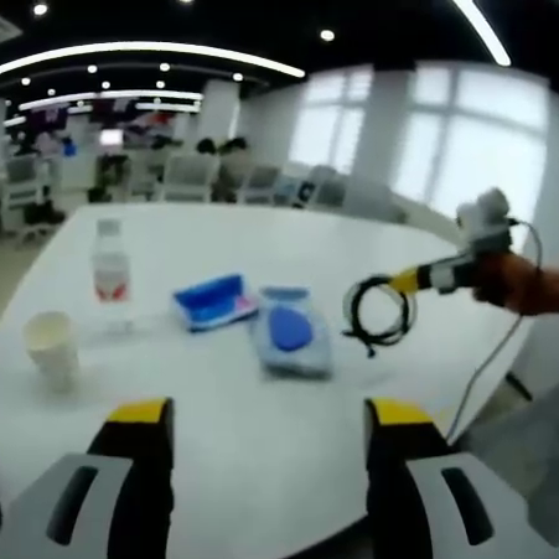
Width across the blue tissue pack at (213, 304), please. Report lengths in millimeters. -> around 77 millimeters
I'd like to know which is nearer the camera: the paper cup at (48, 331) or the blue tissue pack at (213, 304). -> the paper cup
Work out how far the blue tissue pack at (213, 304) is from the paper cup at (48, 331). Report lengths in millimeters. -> around 272 millimeters
